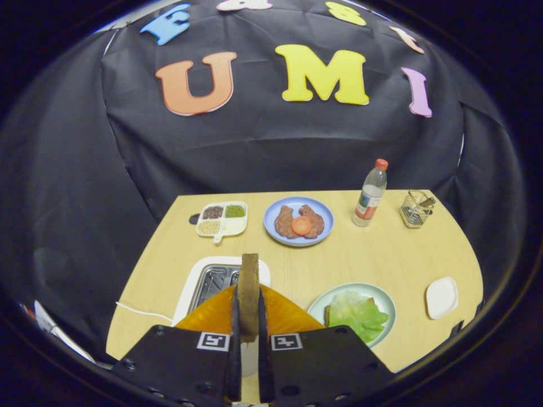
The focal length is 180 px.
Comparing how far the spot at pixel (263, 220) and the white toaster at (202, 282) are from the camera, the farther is the spot at pixel (263, 220).
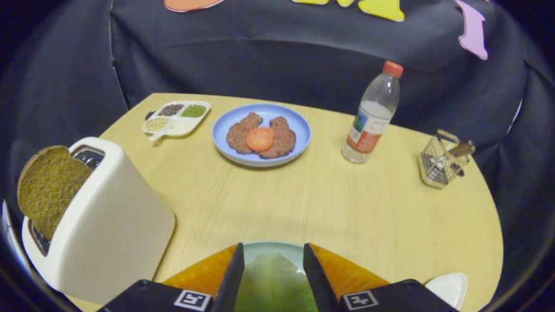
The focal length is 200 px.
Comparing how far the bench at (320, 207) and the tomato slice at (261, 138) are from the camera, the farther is the tomato slice.
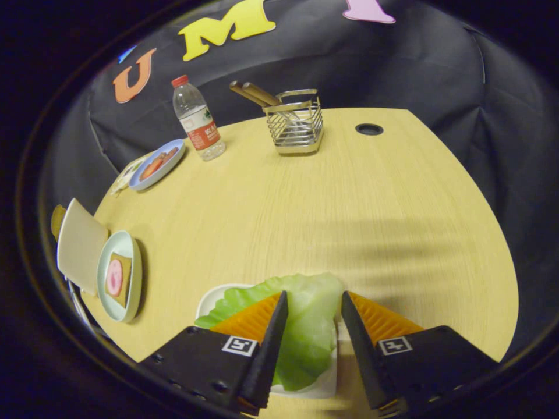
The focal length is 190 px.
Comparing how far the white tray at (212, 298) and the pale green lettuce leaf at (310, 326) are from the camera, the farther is the white tray.
